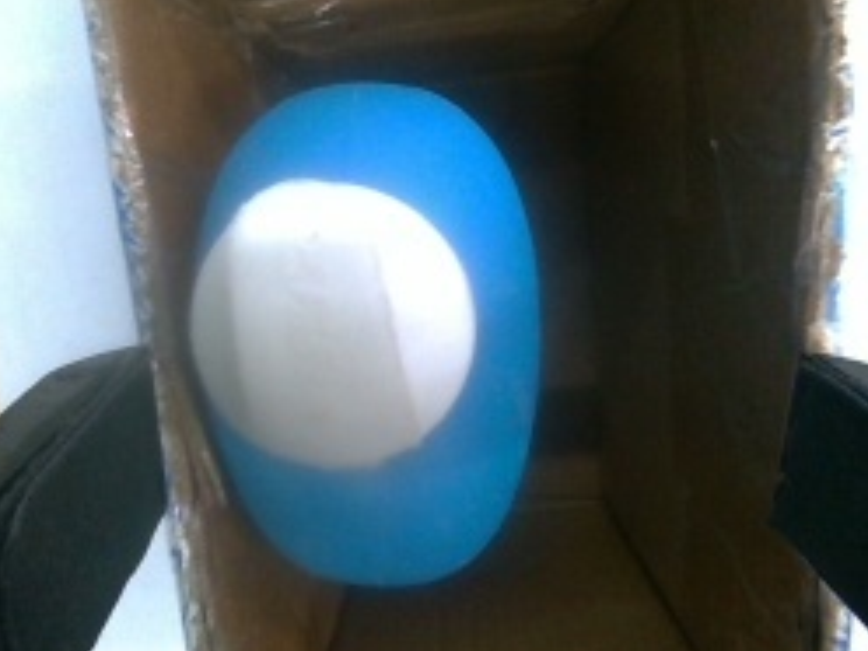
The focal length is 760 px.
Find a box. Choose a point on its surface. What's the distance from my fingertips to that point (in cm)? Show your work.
Where the fingertips would meet: at (457, 383), depth ≈ 11.4 cm
Box: at (624, 33), depth ≈ 19.9 cm
Forward = object depth − fingertip depth = 19.9 − 11.4 = 8.5 cm
Right of the fingertips ≈ 5.1 cm
Down from the fingertips ≈ -8.6 cm
Straight-line distance = √(forward² + right² + down²) = √(8.5² + 5.1² + (-8.6)²) = 13.1 cm
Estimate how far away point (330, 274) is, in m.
0.092
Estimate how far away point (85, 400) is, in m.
0.081
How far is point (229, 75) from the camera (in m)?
0.157
